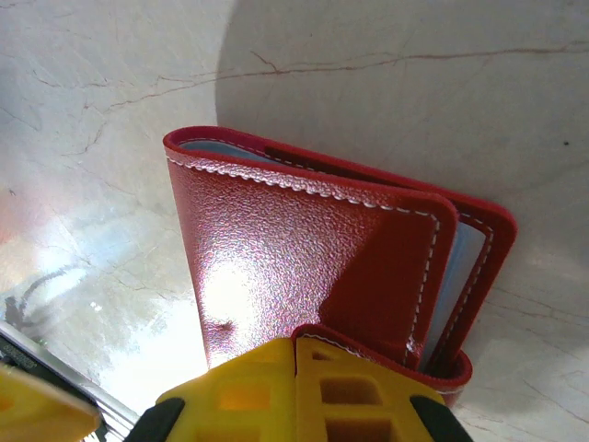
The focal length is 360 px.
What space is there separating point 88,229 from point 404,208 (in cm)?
14.8

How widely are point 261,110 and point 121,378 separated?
23.5 centimetres

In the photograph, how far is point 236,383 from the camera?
0.071 metres

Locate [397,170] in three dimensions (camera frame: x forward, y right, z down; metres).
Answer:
(0.079, 0.023, -0.011)

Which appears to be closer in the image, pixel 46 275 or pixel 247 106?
pixel 247 106

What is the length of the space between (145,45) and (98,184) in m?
0.066

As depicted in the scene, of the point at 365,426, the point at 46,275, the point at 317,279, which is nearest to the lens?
the point at 365,426

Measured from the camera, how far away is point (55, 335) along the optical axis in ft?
0.897

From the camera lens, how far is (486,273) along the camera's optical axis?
7.4 centimetres

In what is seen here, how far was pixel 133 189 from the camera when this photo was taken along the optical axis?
13.0 cm

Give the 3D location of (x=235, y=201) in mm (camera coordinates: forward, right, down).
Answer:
(82, -12, -5)

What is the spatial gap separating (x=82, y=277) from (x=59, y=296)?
0.164ft

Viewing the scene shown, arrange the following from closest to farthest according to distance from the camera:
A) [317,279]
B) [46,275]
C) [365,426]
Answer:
[365,426]
[317,279]
[46,275]

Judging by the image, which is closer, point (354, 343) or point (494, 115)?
point (494, 115)

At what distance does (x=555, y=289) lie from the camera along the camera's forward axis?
2.94 inches

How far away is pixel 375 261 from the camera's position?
0.072 m

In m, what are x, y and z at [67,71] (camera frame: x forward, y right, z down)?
(0.116, -0.072, -0.049)

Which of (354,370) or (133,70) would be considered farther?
(133,70)

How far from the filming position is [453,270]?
0.243 ft

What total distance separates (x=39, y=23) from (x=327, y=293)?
0.120 m

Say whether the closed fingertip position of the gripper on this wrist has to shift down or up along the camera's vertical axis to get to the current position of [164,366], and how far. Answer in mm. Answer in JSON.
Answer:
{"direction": "down", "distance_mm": 44}

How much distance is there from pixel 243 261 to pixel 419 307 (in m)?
0.043

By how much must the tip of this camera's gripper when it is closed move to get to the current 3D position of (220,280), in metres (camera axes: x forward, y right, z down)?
(0.007, -0.021, -0.019)

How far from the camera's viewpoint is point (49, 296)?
23.5 cm

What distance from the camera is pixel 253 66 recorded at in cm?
8.3

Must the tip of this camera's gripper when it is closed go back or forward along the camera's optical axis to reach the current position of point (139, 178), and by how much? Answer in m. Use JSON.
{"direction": "forward", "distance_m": 0.032}

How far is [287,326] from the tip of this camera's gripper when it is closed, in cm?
0.8
